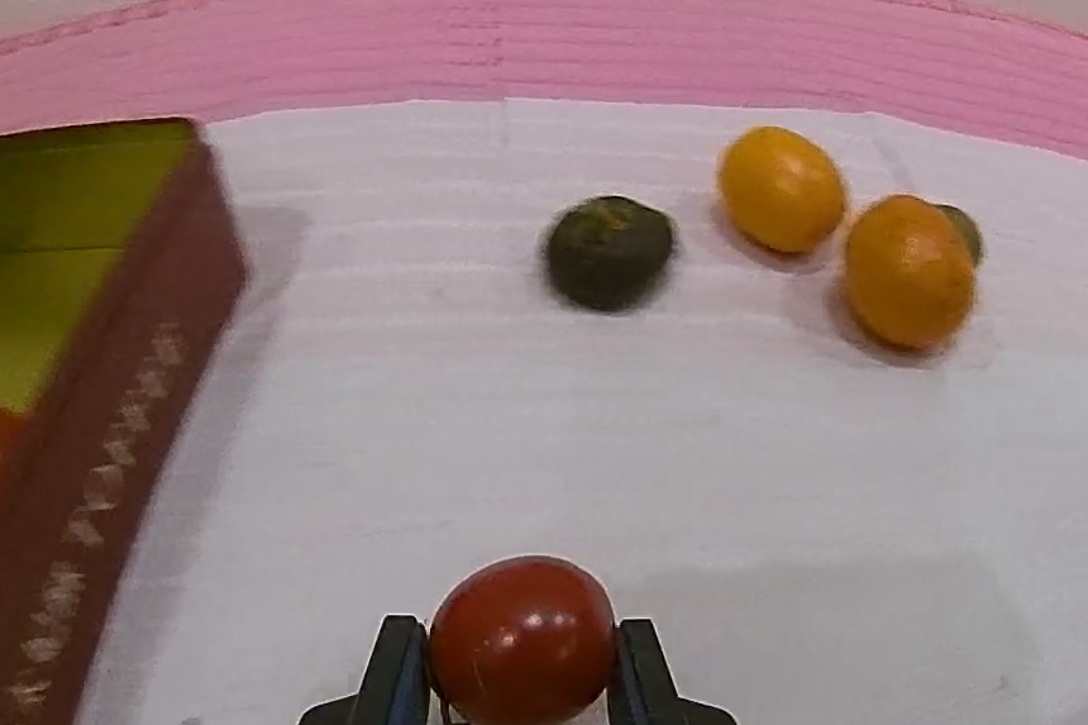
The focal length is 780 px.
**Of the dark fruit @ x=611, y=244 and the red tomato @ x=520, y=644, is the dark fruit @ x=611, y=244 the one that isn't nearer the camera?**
Yes

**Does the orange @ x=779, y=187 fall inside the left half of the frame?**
No

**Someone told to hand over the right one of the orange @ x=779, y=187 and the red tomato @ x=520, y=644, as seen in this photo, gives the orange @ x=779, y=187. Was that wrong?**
No

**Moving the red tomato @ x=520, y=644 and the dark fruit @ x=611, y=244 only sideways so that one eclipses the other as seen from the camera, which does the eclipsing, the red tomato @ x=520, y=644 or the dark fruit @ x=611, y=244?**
The red tomato

